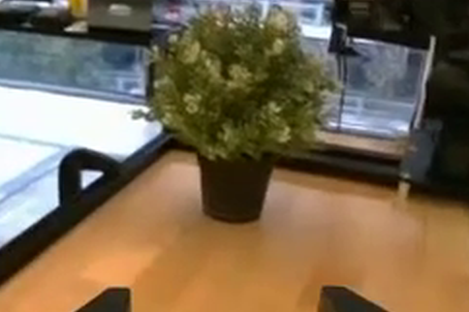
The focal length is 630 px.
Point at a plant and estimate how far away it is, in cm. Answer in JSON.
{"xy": [245, 84], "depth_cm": 58.0}
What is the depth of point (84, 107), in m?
3.862
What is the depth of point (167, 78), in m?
0.622
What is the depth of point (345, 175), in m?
0.800
